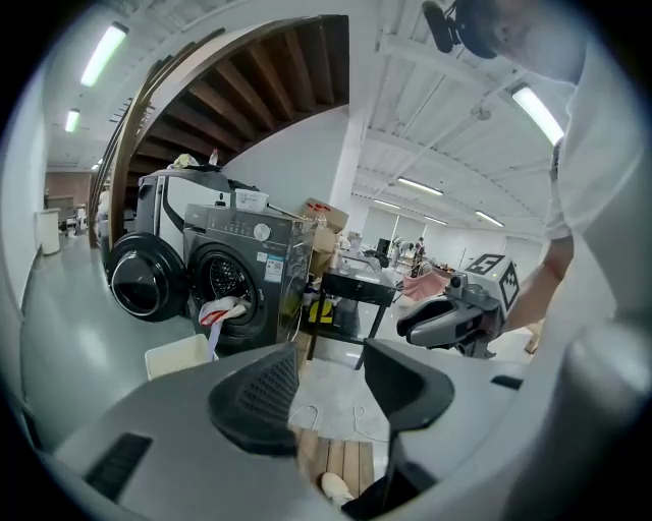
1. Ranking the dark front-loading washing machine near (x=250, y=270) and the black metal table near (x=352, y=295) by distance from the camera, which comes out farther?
the black metal table
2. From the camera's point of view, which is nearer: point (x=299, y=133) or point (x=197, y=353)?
point (x=197, y=353)
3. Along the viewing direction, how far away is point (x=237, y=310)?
72.1 centimetres
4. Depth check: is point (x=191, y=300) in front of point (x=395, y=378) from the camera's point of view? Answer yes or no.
no
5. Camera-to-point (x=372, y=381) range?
8.1 centimetres
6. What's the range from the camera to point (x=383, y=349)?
8.1 centimetres
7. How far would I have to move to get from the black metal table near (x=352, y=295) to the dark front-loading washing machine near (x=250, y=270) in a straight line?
67.4 centimetres
